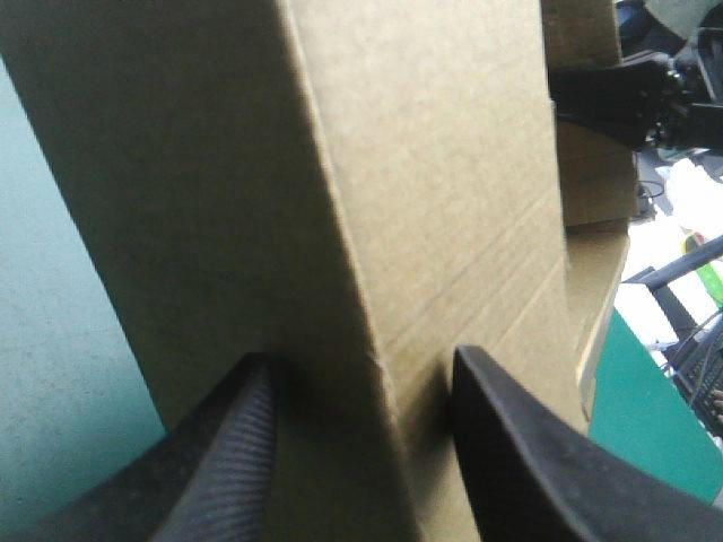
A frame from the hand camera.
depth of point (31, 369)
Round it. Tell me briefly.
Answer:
Around 15 in.
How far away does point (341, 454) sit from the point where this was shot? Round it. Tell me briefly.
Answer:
Looks like 5 in.
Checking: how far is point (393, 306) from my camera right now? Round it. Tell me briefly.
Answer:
4 in.
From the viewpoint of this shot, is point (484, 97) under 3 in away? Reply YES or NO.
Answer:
NO
